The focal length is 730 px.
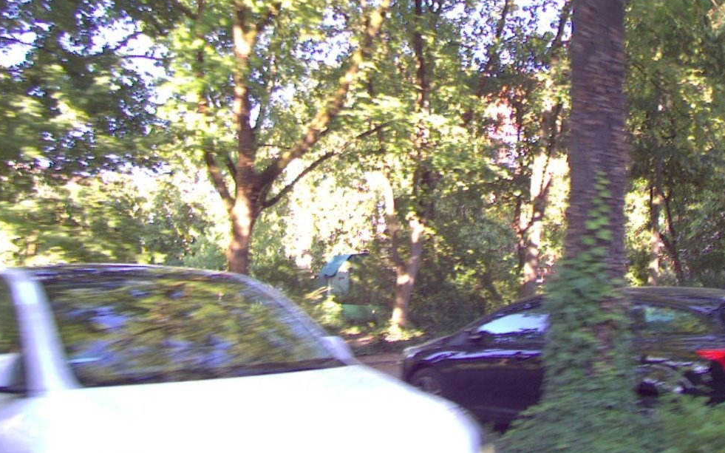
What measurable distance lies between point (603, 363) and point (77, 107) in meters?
9.78

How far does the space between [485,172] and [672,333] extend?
9.97 metres

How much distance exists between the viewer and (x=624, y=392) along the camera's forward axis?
236 inches

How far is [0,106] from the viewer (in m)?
11.7

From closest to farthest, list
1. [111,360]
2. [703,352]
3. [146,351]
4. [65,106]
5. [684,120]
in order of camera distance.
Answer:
[146,351], [111,360], [703,352], [65,106], [684,120]

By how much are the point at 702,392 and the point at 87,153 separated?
10303 millimetres

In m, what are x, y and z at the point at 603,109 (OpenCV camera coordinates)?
(1.54, -0.71, 4.75)

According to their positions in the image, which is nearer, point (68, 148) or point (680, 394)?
point (680, 394)

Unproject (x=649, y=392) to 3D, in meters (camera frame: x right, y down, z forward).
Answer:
(2.31, 1.28, 5.82)

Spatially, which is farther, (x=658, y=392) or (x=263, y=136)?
(x=263, y=136)

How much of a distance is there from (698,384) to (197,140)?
9.79m

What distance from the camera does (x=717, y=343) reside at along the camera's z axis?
18.3 ft

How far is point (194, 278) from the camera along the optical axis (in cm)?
406

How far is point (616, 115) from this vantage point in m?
4.74

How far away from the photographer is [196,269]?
4.23 metres

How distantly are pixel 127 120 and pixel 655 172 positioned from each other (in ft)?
55.2

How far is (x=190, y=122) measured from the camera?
42.2 feet

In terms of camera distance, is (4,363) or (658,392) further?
(658,392)

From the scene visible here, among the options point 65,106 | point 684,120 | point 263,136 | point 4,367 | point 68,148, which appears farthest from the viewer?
point 263,136

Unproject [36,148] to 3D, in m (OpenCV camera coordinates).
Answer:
(-5.35, -1.21, 12.15)

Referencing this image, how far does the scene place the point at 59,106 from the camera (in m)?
12.0

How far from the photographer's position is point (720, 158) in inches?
836

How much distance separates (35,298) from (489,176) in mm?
12913
